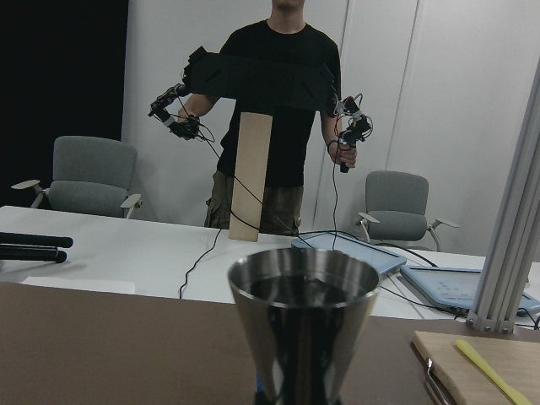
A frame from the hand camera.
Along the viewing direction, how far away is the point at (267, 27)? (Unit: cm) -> 150.6 cm
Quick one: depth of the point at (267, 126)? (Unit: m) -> 1.169 m
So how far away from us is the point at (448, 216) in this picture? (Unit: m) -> 2.713 m
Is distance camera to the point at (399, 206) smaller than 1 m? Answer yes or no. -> no
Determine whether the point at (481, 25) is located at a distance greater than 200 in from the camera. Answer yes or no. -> no
